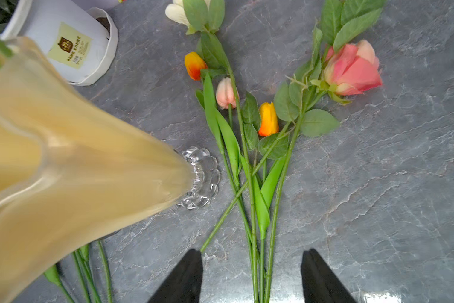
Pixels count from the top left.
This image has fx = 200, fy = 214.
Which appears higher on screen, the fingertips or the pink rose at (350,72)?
In the photo, the pink rose at (350,72) appears higher than the fingertips.
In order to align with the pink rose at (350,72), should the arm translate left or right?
I'm going with right.
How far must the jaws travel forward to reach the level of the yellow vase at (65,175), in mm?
Roughly 20 mm.
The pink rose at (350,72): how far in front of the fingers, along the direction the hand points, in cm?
Roughly 17.1 cm ahead of the tips.
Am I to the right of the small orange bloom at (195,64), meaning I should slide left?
yep
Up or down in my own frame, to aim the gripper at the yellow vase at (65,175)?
It's up in the gripper's frame.
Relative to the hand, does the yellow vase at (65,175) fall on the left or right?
Confirmed: left.
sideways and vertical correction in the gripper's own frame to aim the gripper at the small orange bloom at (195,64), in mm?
Shift 89 mm left and 55 mm up.
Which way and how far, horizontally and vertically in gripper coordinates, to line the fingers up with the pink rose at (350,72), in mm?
It's 109 mm right and 58 mm up.
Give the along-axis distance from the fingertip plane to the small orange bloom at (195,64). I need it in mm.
Around 276 mm forward.
